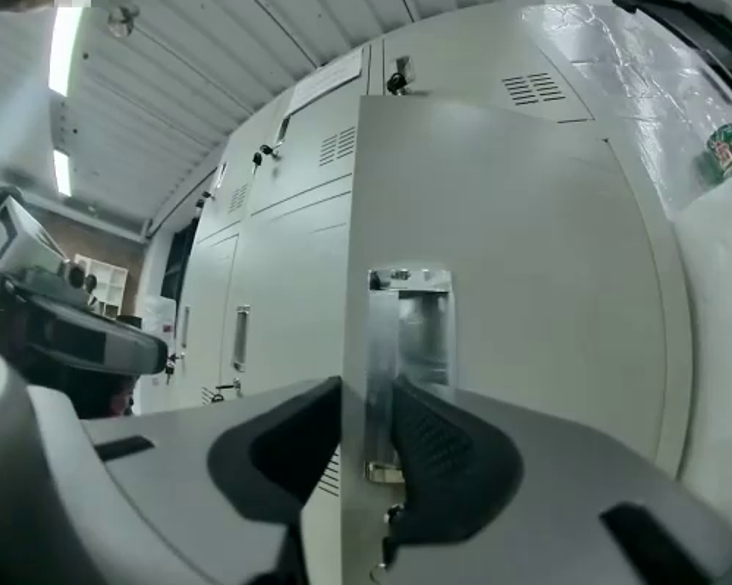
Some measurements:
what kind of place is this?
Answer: it's an indoor room with a ribbed ceiling and bright strip lights.
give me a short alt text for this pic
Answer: gripper reaching for a metal cabinet door handle
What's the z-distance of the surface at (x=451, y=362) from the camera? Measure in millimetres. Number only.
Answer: 115
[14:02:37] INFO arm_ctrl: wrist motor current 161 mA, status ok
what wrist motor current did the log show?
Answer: the log showed a wrist motor current of 161 mA.
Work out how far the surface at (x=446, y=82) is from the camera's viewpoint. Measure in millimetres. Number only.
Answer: 226
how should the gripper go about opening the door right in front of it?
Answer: hook or grip the metal handle gently and pull the door so it swings on its hinge, without forcing it.
